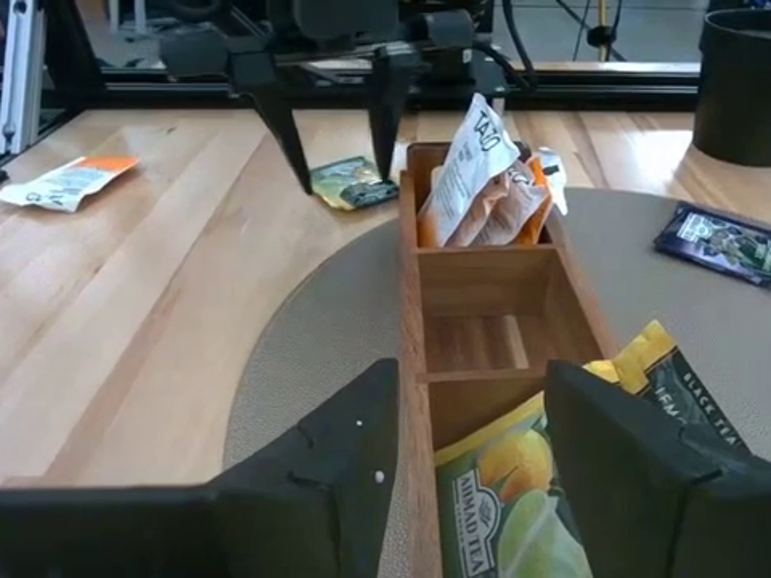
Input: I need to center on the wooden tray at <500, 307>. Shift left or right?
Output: Right
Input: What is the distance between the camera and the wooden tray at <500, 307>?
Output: About 25.9 centimetres
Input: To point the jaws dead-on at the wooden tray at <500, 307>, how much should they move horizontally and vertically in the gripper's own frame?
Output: 2.4 centimetres right and 4.2 centimetres down
